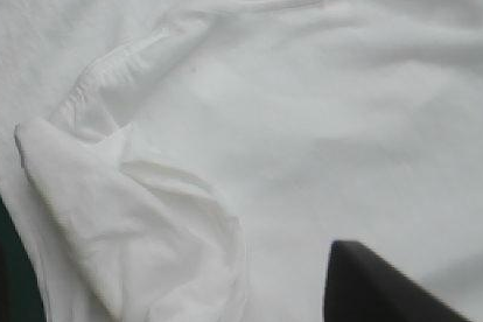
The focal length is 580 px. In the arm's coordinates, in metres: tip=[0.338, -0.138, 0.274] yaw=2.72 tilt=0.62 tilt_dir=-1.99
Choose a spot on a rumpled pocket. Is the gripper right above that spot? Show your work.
Rumpled pocket: at (148, 265)
Spot straight below the gripper: (171, 282)
Offset right in the image ≈ -0.010 m
Offset up in the image ≈ 0.008 m
Image right, in the arm's axes = (cos(yaw), sin(yaw)) = (cos(2.72), sin(2.72)) = (-0.912, 0.409)
Image up, in the arm's axes = (-sin(yaw), cos(yaw)) = (-0.409, -0.912)
Move = offset right × image right + offset up × image up = -0.010 × (-0.912, 0.409) + 0.008 × (-0.409, -0.912) = (0.006, -0.011) m
Target = tip + move = (0.338, -0.138) + (0.006, -0.011) = (0.344, -0.149) m
Length of the move = √(0.006² + (-0.011)²) = 0.013 m
Lined up (within 0.02 m)? 0.013 < 0.02, so yes
